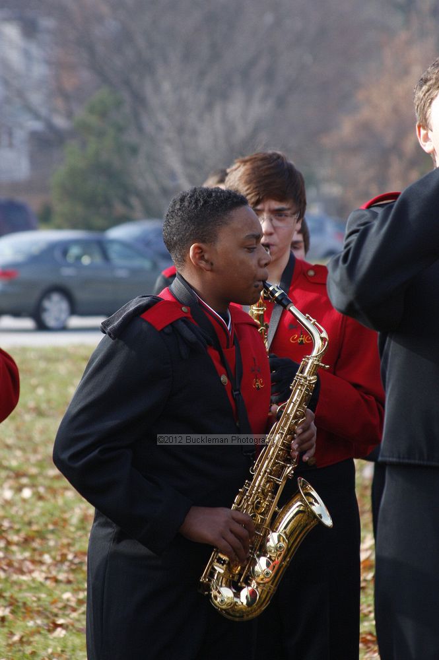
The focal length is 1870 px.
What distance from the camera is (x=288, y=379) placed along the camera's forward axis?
20.4 feet

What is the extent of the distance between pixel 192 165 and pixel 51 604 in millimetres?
39747

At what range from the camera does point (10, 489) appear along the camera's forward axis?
15.7 metres

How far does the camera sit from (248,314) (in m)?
6.46

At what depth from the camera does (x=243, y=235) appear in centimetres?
564

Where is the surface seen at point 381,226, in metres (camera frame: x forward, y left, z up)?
(4.57, -0.40, 0.25)

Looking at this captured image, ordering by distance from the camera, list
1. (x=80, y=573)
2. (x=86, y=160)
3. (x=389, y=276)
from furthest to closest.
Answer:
1. (x=86, y=160)
2. (x=80, y=573)
3. (x=389, y=276)

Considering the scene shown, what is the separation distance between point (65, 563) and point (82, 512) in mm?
1967

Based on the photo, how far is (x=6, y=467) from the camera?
16.9 m

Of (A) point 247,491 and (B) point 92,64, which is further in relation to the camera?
(B) point 92,64

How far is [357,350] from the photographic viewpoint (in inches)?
268

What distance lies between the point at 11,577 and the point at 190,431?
693 cm

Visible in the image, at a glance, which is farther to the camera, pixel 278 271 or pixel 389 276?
pixel 278 271

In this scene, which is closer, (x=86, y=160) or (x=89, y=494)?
(x=89, y=494)

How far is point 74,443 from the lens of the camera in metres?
5.26

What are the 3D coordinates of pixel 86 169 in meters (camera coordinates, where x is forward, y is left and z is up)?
(65.12, 4.62, 5.59)

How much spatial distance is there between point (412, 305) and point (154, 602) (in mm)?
1183

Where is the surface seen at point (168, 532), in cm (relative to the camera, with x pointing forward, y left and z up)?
(518, 14, -56)

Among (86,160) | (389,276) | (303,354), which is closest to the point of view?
(389,276)

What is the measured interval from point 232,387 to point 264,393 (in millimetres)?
311

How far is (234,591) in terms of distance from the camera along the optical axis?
213 inches

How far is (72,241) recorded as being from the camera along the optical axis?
32687 millimetres

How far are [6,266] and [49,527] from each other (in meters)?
17.0
